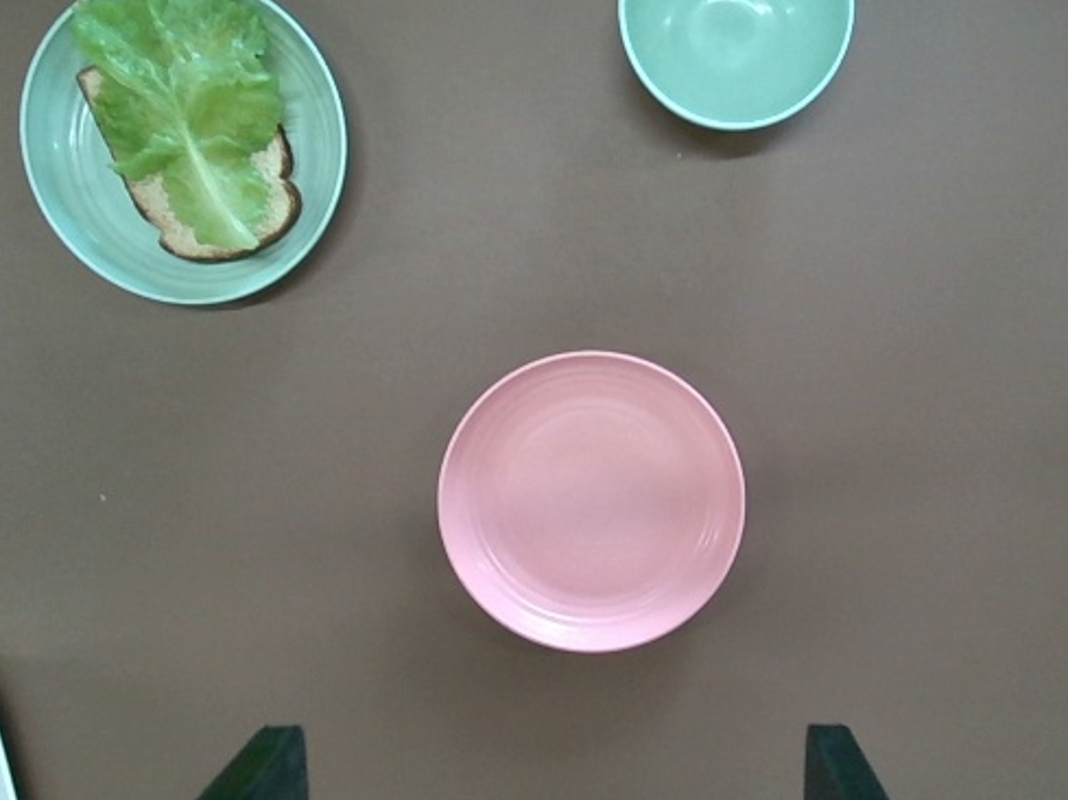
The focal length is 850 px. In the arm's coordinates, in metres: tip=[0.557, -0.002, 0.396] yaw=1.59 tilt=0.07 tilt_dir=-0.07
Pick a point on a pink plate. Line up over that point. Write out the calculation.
Pink plate: pixel (592, 490)
Spot straight below the gripper: (599, 426)
Offset right in the image ≈ -0.006 m
Offset up in the image ≈ -0.043 m
Image right, in the arm's axes = (cos(yaw), sin(yaw)) = (cos(1.59), sin(1.59)) = (-0.019, 1.000)
Image up, in the arm's axes = (-sin(yaw), cos(yaw)) = (-1.000, -0.019)
Move = offset right × image right + offset up × image up = -0.006 × (-0.019, 1.000) + (-0.043) × (-1.000, -0.019) = (0.043, -0.005) m
Target = tip + move = (0.557, -0.002) + (0.043, -0.005) = (0.600, -0.007) m
Distance to move = √(0.043² + (-0.005)²) = 0.043 m
Already lined up (within 0.02 m)? 0.043 ≥ 0.02, so no
